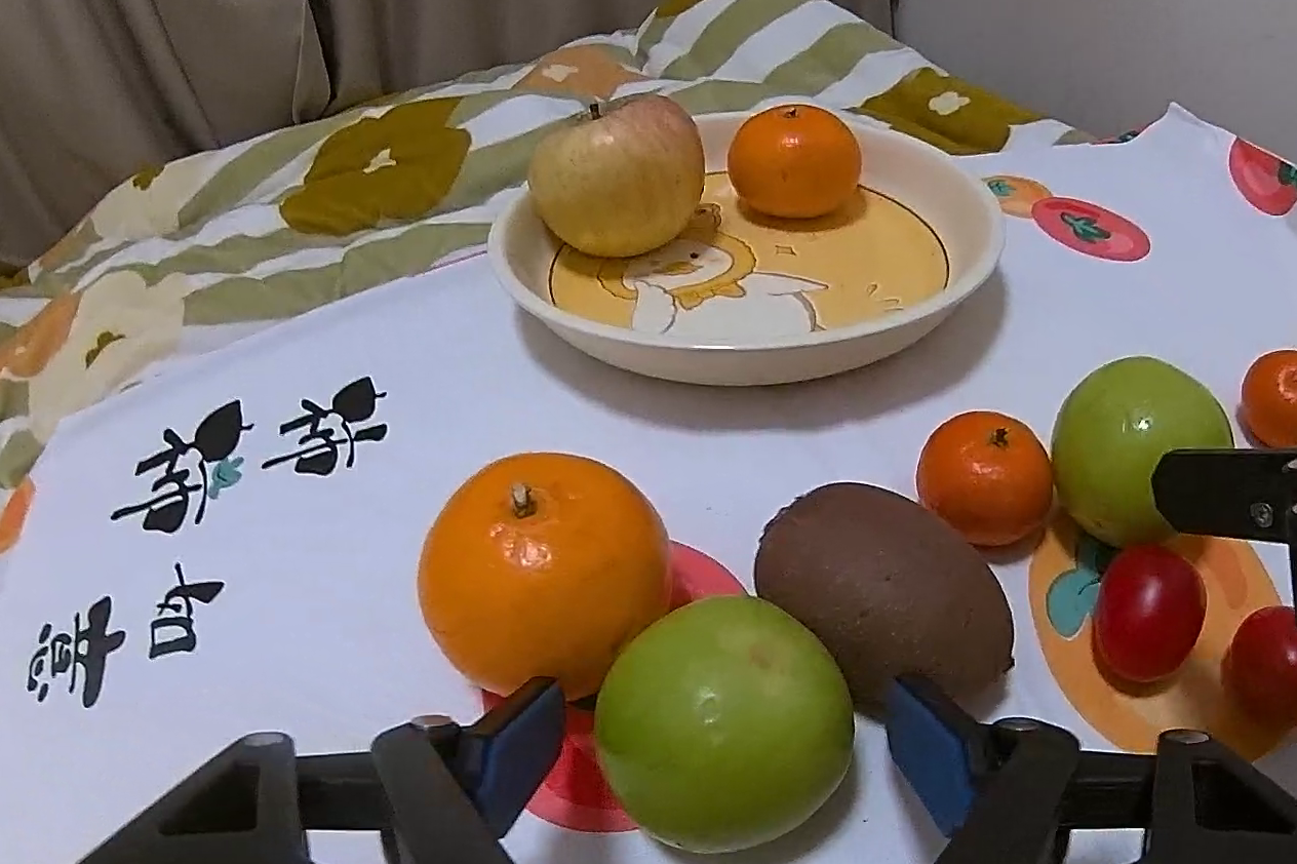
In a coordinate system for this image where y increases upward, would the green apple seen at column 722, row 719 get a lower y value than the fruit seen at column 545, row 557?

Yes

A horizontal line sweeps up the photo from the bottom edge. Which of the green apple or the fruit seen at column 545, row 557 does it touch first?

The green apple

